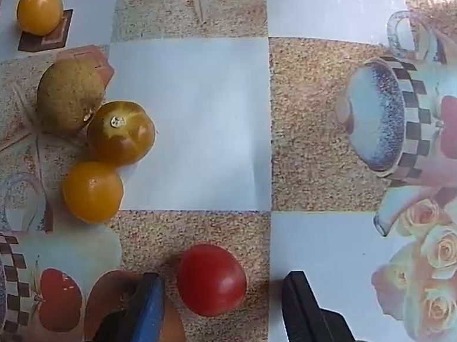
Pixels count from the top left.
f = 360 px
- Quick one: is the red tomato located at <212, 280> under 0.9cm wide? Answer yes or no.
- No.
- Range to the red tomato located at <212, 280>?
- Approx. 10.9cm.
